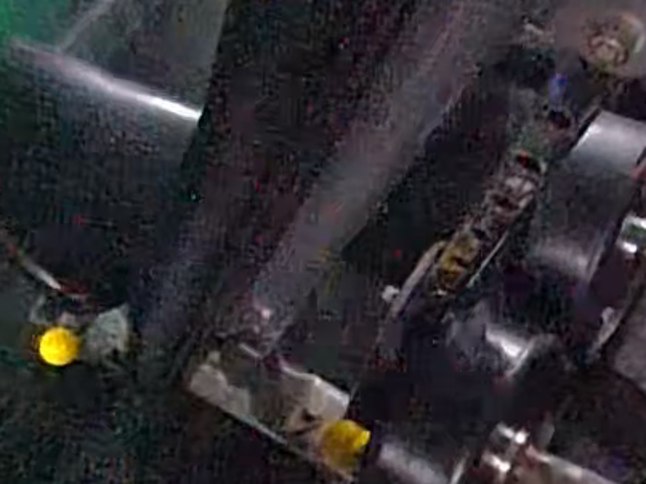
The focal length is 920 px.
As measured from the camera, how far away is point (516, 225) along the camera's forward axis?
0.715 metres

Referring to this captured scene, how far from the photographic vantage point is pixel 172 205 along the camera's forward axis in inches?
32.01

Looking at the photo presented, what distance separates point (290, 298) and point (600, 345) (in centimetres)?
28.0

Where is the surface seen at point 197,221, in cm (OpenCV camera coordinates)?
(-10.9, -1.7, 81.7)

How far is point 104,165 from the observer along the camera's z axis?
2.678 feet

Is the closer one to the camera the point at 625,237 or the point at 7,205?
the point at 625,237

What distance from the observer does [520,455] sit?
653 millimetres

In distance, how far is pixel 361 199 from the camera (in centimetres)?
76.1

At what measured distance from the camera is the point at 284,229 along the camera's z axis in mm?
802

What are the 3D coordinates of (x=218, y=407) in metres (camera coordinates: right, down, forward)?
(-0.140, 0.225, 1.254)

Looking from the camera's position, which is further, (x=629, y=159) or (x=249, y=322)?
(x=249, y=322)

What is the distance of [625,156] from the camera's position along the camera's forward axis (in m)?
0.713

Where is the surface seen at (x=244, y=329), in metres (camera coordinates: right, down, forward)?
(-0.074, 0.082, 0.874)

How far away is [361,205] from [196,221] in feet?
0.498

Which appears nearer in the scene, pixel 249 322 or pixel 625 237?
pixel 625 237

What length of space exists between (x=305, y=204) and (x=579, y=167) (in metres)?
0.229

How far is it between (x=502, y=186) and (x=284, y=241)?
20.8 centimetres

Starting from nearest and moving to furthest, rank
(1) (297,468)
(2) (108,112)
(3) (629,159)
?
(3) (629,159), (2) (108,112), (1) (297,468)

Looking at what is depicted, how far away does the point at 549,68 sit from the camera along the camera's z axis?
2.054 ft

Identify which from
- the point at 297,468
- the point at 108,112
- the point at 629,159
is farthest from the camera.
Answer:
the point at 297,468

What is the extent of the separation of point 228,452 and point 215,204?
55.1cm

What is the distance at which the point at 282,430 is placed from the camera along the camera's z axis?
48.55 inches

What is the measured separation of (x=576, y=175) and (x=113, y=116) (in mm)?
387
